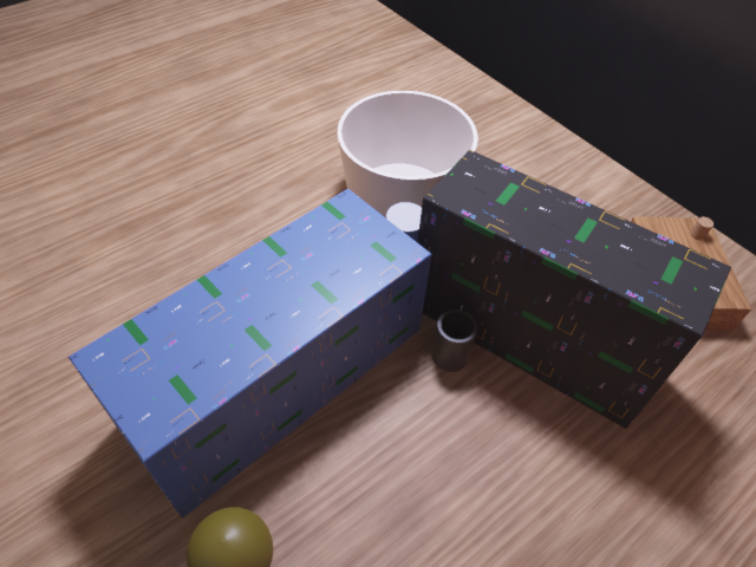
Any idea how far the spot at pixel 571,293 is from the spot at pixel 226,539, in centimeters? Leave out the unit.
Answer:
28.8
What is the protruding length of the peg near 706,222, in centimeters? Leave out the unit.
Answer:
1.8
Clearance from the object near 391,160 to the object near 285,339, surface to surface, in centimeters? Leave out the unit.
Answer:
4.9
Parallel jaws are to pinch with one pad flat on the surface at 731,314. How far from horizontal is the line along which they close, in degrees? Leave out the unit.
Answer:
1
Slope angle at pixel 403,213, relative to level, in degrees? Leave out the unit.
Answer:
0
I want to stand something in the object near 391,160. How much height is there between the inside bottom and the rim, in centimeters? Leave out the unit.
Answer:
8.6
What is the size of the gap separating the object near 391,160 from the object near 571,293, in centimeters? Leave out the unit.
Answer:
3.0
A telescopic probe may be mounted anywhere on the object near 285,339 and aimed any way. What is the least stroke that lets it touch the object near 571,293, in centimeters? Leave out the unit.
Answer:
1.3
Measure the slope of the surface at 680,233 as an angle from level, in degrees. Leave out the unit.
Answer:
0
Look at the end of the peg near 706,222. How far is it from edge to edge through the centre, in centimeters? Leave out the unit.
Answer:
1.4
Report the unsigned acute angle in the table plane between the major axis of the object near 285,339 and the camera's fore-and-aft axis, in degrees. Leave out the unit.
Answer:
44
